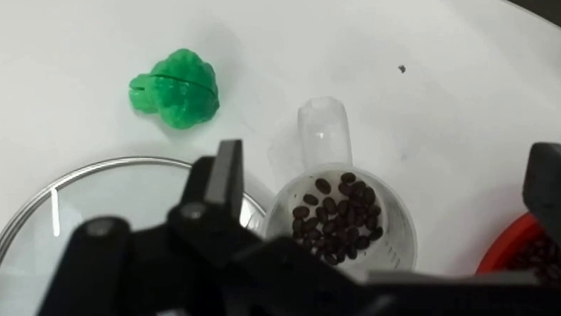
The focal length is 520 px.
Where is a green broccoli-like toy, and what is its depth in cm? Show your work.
Position in the image: (184, 90)
Edges: (157, 63), (197, 124)
Apparent span = √((197 - 157)² + (124 - 63)²) = 73 px
Physical span ≈ 4.8 cm
Depth = focal length · physical span / apparent span = 520 · 4.8 / 73 = 34.2 cm
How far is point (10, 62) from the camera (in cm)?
40.4
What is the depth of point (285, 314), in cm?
8.3
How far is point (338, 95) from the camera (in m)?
0.376
